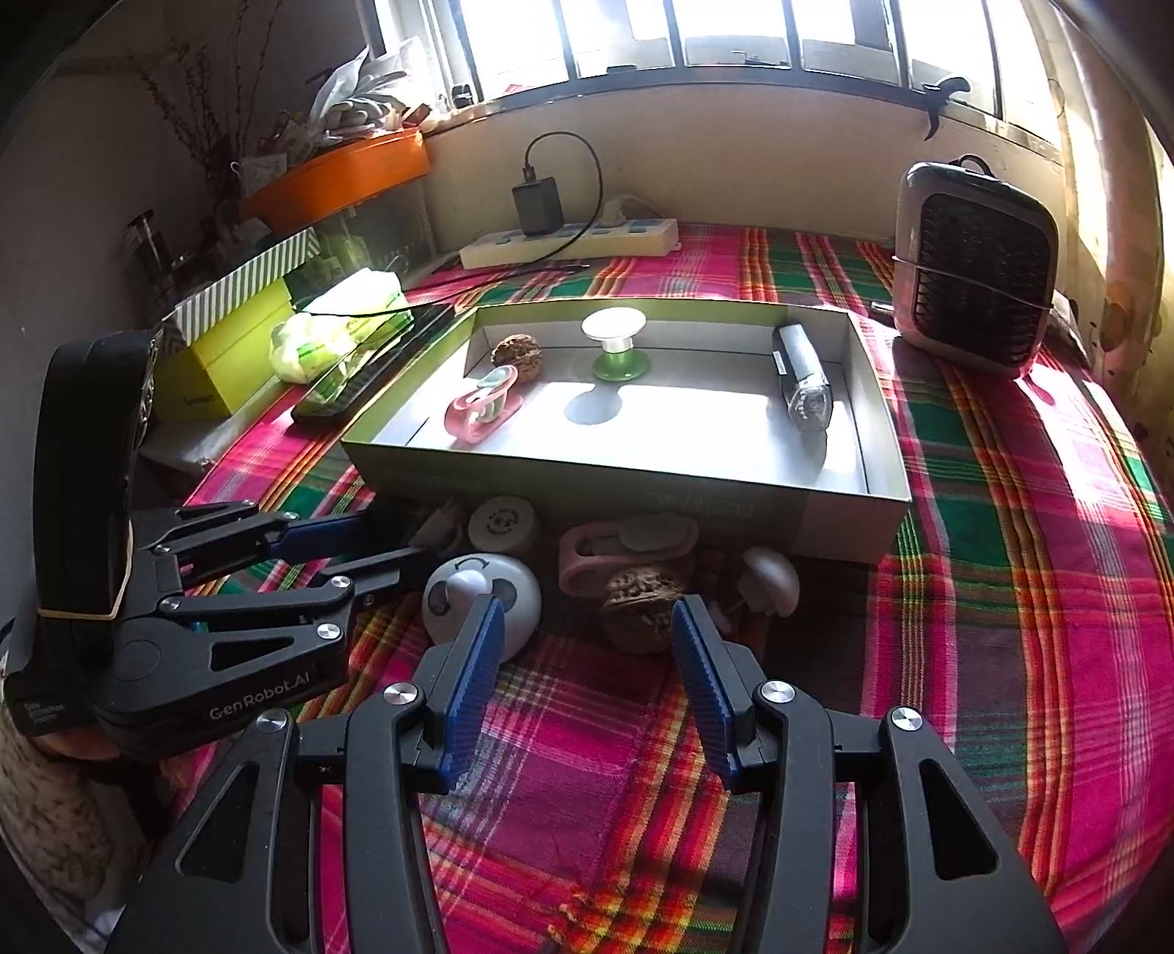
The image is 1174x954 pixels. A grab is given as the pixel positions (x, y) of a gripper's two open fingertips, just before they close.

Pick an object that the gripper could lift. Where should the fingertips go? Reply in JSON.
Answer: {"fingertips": [[442, 457], [544, 387]]}

